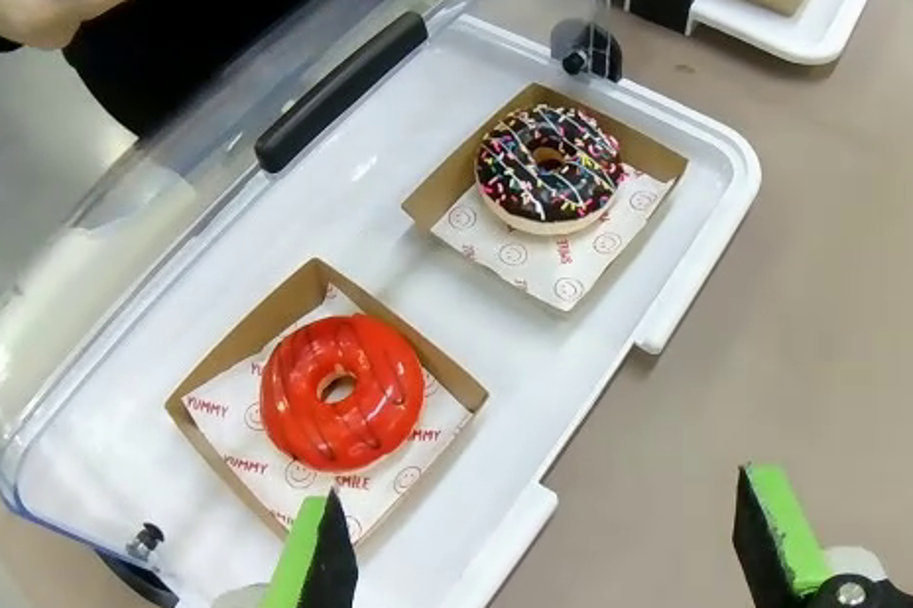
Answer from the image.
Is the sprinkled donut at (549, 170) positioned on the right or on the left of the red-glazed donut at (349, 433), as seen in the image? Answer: right
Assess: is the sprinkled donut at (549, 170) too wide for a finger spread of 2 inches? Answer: yes
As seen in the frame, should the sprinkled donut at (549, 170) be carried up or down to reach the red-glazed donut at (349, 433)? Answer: down
